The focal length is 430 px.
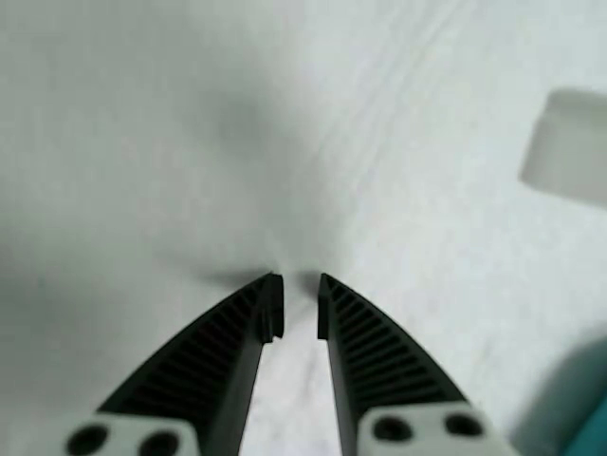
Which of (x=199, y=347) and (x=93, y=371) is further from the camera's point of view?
(x=93, y=371)

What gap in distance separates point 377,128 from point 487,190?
0.045 m

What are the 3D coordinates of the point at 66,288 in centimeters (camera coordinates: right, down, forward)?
(-7.6, 1.9, 13.9)

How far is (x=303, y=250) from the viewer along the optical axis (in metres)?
0.145

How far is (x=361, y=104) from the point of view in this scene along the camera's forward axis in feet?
0.436

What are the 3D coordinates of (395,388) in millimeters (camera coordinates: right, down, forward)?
(19, 32, 87)

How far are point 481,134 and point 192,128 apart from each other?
92 mm

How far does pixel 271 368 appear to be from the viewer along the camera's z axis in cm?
15.9

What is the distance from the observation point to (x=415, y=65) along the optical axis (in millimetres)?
132

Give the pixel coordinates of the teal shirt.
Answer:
(592,431)

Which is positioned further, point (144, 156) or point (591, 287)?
point (591, 287)

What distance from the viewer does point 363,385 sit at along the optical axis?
0.289 feet

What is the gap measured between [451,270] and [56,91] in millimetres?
139

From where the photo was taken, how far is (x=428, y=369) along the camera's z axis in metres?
0.092

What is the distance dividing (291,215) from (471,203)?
0.205ft

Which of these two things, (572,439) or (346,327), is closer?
(346,327)

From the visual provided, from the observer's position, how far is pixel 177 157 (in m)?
0.130

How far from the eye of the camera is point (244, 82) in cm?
12.6
